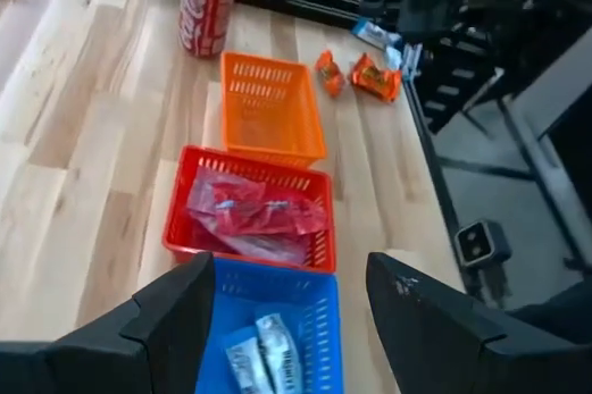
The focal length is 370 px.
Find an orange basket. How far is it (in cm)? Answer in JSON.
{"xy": [271, 108], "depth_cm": 49.6}
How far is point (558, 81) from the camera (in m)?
2.150
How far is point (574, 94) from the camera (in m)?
2.014
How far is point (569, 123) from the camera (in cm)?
202.2
